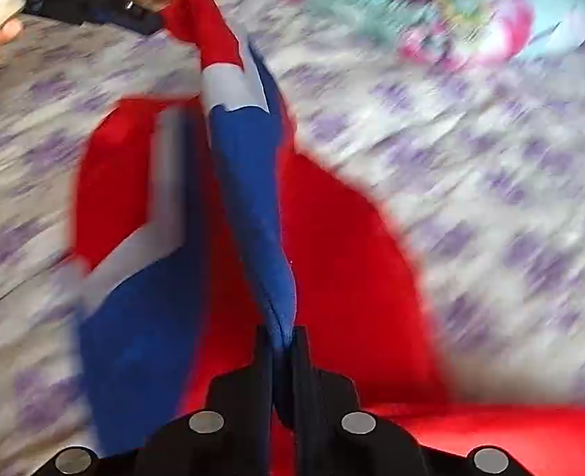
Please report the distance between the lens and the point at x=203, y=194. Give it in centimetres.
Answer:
28.0cm
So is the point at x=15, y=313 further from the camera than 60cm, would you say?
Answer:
no
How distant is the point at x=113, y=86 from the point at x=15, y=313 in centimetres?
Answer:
29.9cm
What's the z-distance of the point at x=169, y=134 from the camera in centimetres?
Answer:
32.8cm
